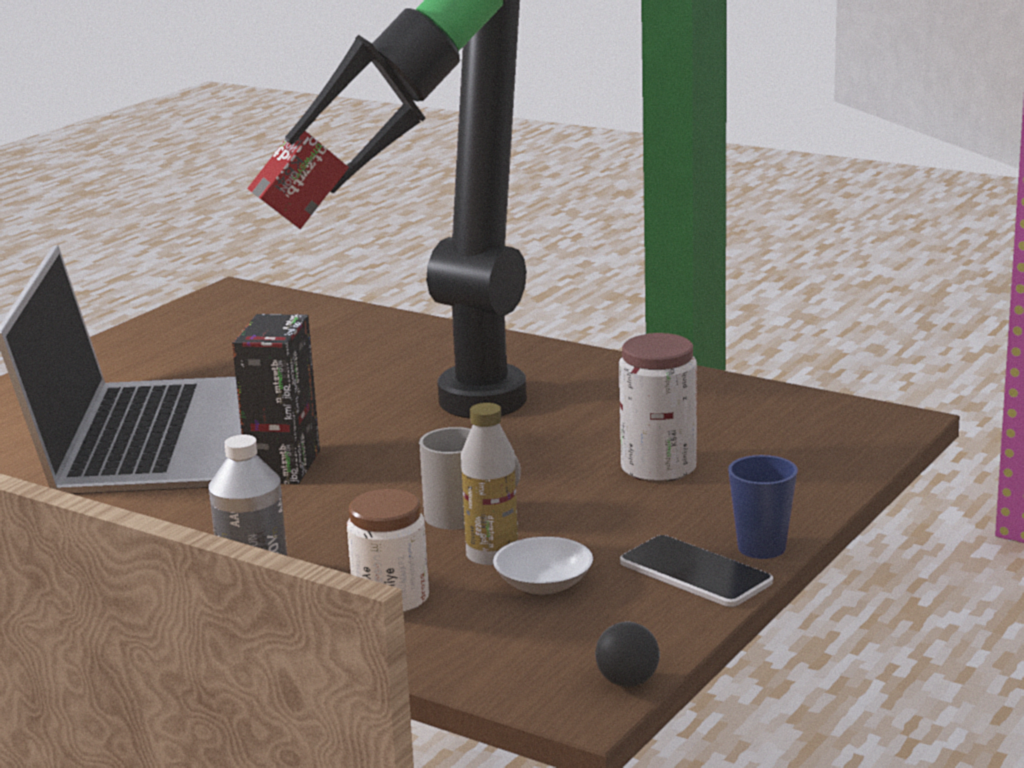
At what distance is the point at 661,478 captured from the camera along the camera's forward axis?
201.0cm

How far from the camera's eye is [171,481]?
2046 mm

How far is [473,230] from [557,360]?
28.8cm

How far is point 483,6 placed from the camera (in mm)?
1892

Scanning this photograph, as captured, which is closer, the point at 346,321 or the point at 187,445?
the point at 187,445

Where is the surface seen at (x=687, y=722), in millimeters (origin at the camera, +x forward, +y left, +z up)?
(3162, -300, -578)

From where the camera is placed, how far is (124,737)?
1403 mm

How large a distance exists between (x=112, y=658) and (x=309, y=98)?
6.404m

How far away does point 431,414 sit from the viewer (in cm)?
222.0

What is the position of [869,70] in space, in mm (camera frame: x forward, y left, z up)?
(6948, -1341, 1176)

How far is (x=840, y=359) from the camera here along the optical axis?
184.54 inches

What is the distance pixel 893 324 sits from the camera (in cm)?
490.5

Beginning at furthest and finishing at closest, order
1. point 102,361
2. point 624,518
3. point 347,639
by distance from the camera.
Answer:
point 102,361, point 624,518, point 347,639

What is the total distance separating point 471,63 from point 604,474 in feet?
1.612

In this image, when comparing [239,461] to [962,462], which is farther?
[962,462]

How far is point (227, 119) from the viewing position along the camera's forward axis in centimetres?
732.7

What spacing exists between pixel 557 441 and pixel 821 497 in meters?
0.326
